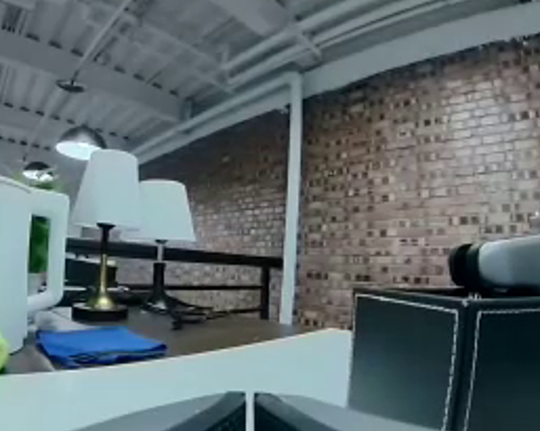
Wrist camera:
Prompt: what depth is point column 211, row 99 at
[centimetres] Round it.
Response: roughly 401 cm

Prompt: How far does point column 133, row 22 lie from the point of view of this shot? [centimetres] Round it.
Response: roughly 234 cm

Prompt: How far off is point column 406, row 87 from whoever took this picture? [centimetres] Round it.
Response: roughly 239 cm

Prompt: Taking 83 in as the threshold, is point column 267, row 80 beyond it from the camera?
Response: yes

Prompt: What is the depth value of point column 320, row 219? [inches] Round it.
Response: roughly 103 in

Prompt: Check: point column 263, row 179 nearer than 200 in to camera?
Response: yes

